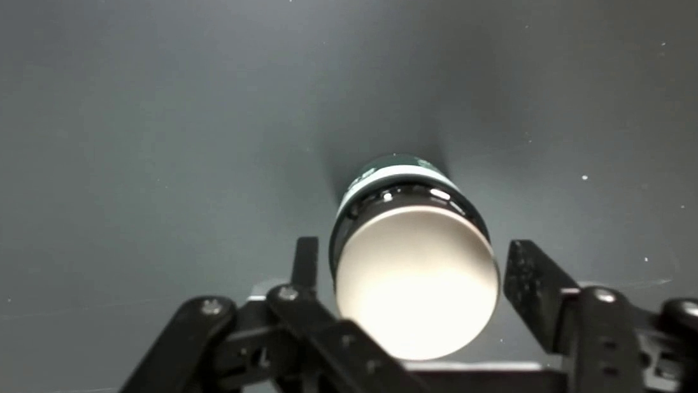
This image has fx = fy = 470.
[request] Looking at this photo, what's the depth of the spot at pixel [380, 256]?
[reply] approx. 15.8 centimeters
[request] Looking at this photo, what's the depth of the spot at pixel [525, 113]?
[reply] approx. 25.7 centimeters
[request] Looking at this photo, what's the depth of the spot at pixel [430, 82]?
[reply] approx. 25.5 centimeters
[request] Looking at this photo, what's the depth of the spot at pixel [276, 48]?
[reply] approx. 25.3 centimeters
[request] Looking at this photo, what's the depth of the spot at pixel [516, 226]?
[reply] approx. 27.1 centimeters
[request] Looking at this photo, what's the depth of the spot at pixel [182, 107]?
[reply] approx. 26.3 centimeters
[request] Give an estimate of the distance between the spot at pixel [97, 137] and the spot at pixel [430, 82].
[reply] approx. 19.3 centimeters
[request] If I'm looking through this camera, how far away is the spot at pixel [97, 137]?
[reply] approx. 26.8 centimeters
